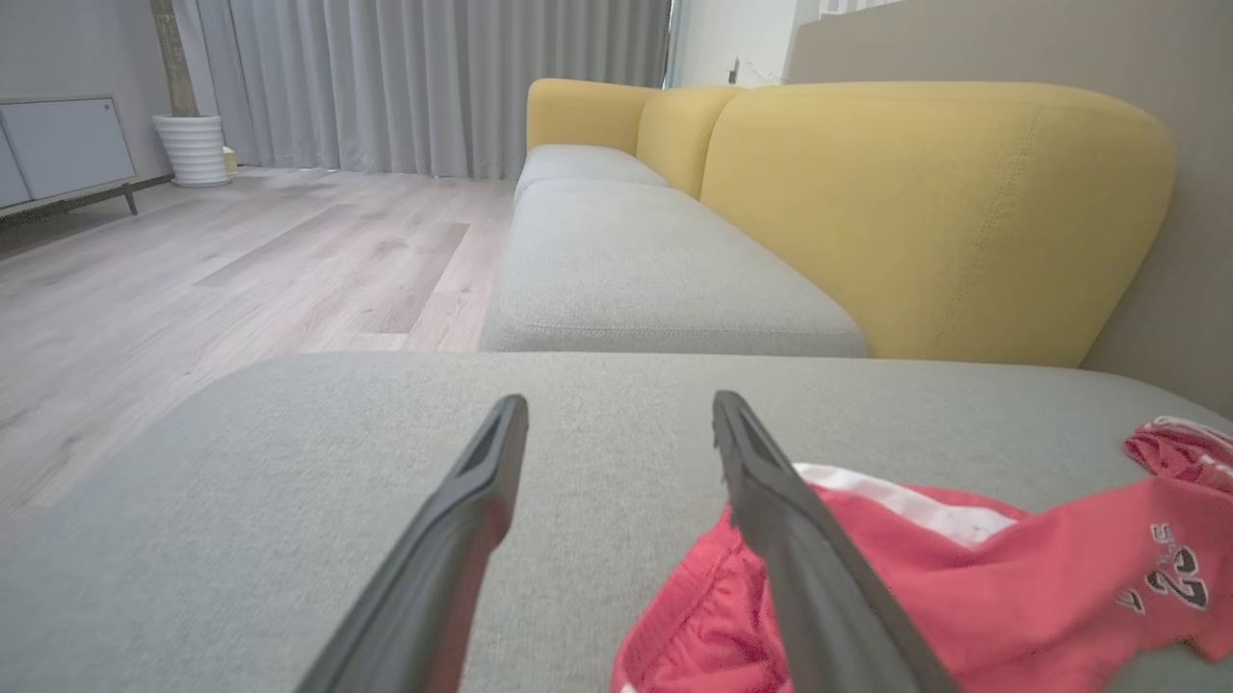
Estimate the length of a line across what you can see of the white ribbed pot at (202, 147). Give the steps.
Actual span ≈ 30.0 cm
Edges: (166, 153), (222, 144)
Span in pixels = √((222 − 166)² + (153 − 144)²) = 57 px
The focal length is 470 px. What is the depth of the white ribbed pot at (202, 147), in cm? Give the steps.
Distance = focal length × actual span / span in pixels = 470 × 30.0 / 57 = 247.4 cm
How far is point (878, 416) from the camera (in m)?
0.387
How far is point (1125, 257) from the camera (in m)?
0.599
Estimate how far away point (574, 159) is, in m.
2.024
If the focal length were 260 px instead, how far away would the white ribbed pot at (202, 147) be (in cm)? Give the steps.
Distance = focal length × actual span / span in pixels = 260 × 30.0 / 57 = 136.8 cm
